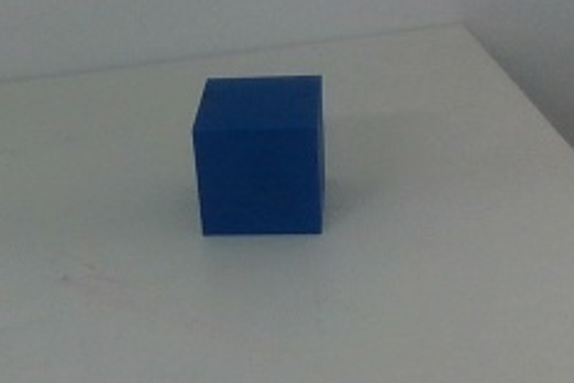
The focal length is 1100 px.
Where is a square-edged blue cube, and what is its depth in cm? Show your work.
Location: (260, 113)
Edge pixels: (257, 79), (260, 233)
Size in the image = sqrt((260 - 257)^2 + (233 - 79)^2) = 154 px
Real size: about 6.4 cm
Depth = focal length * real size / size in the image = 1100 * 6.4 / 154 = 45.7 cm
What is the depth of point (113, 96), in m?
0.602
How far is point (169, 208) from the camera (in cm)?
48.5
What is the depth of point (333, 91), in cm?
57.5
